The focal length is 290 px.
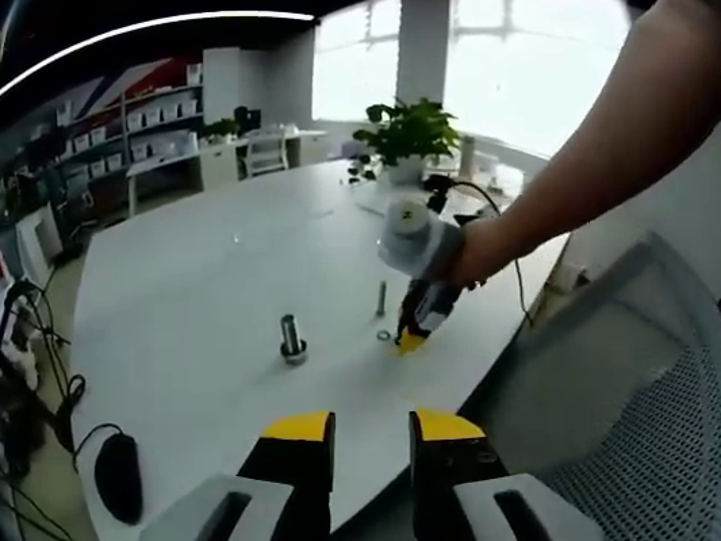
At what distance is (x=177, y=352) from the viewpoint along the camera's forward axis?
0.350 meters

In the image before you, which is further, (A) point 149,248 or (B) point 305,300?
(A) point 149,248

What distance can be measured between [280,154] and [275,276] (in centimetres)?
313.4

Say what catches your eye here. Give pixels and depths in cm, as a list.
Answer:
- stud (294,338): 33.6 cm

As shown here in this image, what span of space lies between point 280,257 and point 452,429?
21.44 inches

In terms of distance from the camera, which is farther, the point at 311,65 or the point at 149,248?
the point at 311,65

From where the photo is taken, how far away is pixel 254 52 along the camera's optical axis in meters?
4.340

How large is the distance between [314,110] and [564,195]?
15.575 ft

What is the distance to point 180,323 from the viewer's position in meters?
0.400

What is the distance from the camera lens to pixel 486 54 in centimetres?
188.7

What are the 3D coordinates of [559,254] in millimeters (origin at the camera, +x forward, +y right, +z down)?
(651, 547, -50)

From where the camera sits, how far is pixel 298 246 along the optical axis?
630mm

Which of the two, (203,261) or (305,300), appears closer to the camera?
(305,300)

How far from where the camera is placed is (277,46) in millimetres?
4138

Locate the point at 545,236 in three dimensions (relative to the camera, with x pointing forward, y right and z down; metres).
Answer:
(0.237, 0.181, -0.036)

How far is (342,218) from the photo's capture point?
30.51 inches

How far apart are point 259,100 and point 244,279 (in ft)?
19.530

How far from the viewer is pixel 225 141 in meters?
3.078
